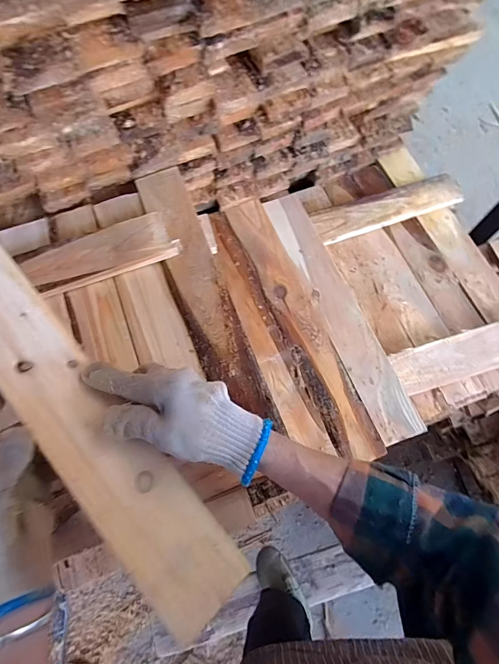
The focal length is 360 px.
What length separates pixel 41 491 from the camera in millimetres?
310

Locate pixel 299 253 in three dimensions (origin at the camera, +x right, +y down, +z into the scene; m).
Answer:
(0.091, -0.145, 0.659)

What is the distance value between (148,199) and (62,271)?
17.4 cm

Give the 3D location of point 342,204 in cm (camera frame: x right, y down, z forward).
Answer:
(18.6, -25.7, 72.5)

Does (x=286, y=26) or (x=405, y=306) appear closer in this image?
(x=286, y=26)

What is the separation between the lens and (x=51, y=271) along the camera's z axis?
497mm

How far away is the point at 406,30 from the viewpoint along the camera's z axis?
0.57 metres

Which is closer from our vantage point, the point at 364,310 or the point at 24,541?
the point at 24,541

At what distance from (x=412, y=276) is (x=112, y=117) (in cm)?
56.8

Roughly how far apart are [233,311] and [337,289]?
22.9cm

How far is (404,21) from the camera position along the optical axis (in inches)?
21.87

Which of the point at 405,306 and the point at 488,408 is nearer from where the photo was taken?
the point at 405,306

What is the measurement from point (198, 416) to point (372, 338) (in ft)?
1.32

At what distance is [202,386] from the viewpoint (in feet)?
1.00

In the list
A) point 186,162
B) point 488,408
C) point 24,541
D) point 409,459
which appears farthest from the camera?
point 409,459

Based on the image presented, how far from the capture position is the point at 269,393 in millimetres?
458

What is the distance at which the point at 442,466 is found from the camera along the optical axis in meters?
1.55

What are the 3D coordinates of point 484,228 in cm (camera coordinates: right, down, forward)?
(57.1, -25.2, 87.5)

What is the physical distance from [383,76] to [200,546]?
0.71 meters

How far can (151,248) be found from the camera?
0.52 metres

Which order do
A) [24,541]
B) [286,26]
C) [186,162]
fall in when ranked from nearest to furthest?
[24,541] → [286,26] → [186,162]

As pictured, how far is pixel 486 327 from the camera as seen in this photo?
629 mm

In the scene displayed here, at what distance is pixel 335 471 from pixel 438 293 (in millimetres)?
494
